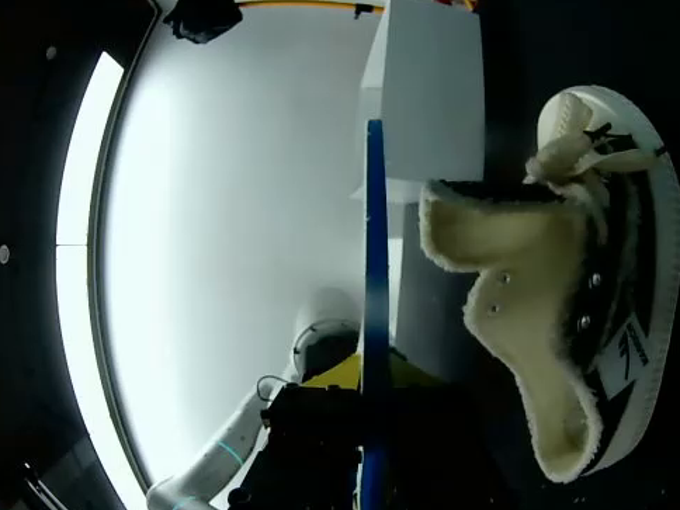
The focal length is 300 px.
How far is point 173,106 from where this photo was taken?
5.001 ft

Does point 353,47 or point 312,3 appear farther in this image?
point 353,47

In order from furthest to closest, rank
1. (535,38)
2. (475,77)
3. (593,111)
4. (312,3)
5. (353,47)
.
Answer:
(353,47) → (312,3) → (475,77) → (535,38) → (593,111)

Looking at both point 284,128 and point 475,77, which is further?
point 284,128

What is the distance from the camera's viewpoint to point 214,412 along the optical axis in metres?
1.64

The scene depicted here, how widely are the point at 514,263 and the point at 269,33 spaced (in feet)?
6.78

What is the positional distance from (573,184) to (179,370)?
204.4cm

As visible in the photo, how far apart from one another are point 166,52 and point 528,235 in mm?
2406

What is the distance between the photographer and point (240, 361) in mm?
1632

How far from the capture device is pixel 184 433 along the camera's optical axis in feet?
5.34

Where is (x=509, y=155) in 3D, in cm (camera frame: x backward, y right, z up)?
(-27.6, 18.3, 11.1)

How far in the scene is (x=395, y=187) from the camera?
411mm

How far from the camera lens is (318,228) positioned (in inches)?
63.42

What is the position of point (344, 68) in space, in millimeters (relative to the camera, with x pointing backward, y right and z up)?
(-1542, -2, 1122)

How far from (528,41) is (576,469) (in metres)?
0.38

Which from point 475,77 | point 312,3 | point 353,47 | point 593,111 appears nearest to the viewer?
point 593,111

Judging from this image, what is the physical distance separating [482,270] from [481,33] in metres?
0.38

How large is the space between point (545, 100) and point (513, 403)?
0.30 meters

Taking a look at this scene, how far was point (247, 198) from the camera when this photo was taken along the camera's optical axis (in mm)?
1583

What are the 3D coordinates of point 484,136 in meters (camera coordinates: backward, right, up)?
(-0.329, 0.181, 0.153)

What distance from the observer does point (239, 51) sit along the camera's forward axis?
1.51 meters

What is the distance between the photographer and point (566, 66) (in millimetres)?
163

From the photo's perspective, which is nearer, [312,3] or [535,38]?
[535,38]
